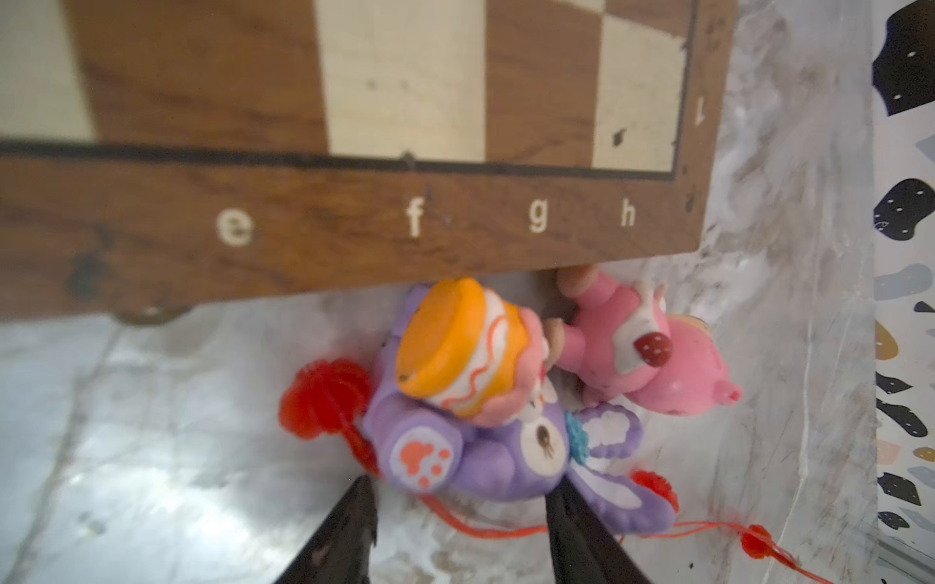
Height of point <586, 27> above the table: 2.7 centimetres
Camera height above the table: 8.6 centimetres
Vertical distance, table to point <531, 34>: 2.7 centimetres
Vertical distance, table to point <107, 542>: 0.0 centimetres
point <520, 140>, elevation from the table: 2.7 centimetres
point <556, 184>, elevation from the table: 2.8 centimetres
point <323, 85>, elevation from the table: 2.6 centimetres
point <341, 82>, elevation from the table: 2.6 centimetres
